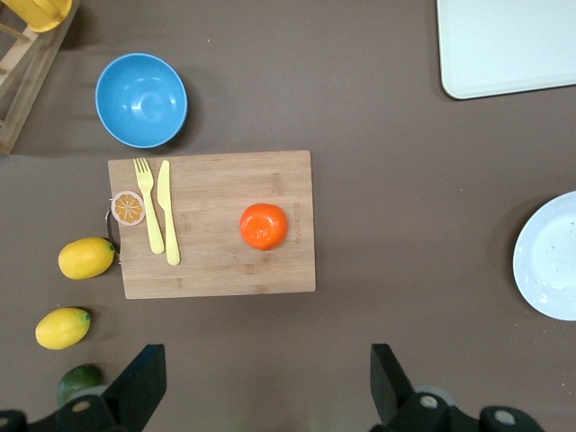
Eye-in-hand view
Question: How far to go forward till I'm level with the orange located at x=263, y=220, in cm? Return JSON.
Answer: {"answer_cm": 35.5}

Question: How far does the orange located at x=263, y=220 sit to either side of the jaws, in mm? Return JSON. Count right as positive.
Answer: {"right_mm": -31}

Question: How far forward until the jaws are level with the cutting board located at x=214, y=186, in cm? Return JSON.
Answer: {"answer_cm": 41.3}

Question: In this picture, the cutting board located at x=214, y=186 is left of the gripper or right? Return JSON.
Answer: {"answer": "left"}

